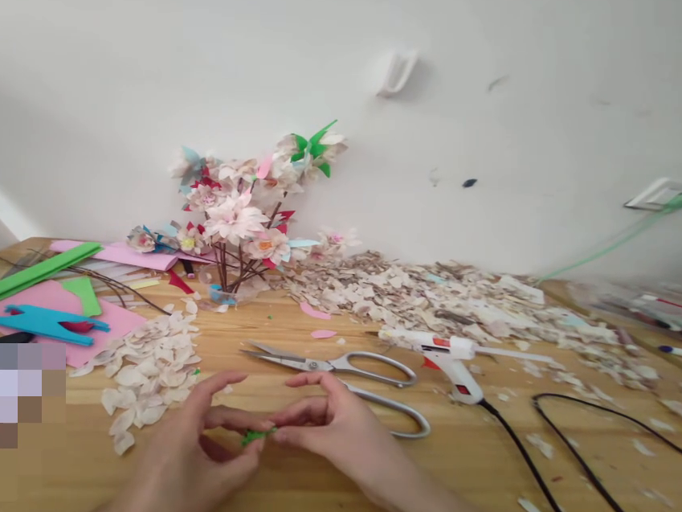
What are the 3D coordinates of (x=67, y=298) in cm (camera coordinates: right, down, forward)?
(-38.8, 8.3, 26.3)

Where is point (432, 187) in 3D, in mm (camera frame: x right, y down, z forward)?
(162, -175, 593)

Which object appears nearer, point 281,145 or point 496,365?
point 281,145

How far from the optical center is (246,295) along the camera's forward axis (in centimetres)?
41.7

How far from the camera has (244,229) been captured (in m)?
0.32

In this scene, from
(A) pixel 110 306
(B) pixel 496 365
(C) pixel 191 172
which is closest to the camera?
(A) pixel 110 306

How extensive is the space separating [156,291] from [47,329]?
0.513 ft

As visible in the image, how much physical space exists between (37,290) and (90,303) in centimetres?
9.7

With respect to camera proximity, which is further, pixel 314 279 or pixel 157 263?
pixel 314 279

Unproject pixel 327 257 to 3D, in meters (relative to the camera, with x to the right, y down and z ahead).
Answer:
(-0.025, 0.004, 0.458)

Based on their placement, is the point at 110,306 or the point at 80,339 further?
the point at 110,306

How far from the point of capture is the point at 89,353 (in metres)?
0.22

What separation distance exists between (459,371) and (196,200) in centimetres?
46.2

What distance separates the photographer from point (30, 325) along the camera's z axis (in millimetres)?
204

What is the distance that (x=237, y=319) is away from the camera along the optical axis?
1.176 feet

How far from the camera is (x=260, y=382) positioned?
27.4 cm

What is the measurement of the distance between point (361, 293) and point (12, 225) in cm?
74.5

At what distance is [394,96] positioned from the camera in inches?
17.90

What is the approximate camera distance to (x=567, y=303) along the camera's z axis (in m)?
0.75

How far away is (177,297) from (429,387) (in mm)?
387

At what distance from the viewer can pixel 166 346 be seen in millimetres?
269

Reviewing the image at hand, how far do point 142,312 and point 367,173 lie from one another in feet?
1.65

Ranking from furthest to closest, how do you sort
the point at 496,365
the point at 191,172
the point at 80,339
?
the point at 496,365, the point at 191,172, the point at 80,339
